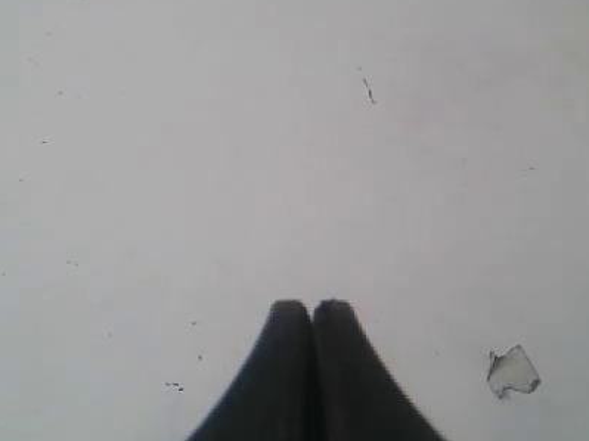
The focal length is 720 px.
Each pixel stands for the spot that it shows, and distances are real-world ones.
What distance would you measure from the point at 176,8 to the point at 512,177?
1.017 ft

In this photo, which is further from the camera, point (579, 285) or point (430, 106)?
point (430, 106)

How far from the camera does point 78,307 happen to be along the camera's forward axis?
1.148 feet

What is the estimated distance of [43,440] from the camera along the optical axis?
0.302m

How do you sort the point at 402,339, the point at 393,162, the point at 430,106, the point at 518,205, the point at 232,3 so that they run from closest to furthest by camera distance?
1. the point at 402,339
2. the point at 518,205
3. the point at 393,162
4. the point at 430,106
5. the point at 232,3

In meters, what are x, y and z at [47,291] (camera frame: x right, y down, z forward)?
(-0.120, 0.034, 0.360)

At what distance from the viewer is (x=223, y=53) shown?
0.502 m

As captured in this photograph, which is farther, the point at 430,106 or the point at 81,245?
the point at 430,106

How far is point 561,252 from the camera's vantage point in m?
0.339

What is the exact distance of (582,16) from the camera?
19.08 inches

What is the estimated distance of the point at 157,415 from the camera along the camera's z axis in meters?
0.304

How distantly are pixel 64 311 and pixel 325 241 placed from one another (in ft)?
0.422

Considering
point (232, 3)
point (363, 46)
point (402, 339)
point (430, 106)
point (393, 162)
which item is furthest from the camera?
point (232, 3)

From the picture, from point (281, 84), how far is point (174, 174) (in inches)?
4.00

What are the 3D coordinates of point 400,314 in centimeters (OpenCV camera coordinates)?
(4.7, 4.1, 32.4)

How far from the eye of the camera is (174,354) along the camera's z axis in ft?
1.063

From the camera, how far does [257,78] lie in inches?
18.67

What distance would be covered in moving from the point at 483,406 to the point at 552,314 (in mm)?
55

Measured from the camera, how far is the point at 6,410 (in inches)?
12.39

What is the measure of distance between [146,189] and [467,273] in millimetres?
181

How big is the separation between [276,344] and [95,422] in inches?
8.97

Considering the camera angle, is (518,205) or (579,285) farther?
(518,205)

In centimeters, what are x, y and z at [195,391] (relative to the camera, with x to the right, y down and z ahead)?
(-4.1, 7.0, 30.9)
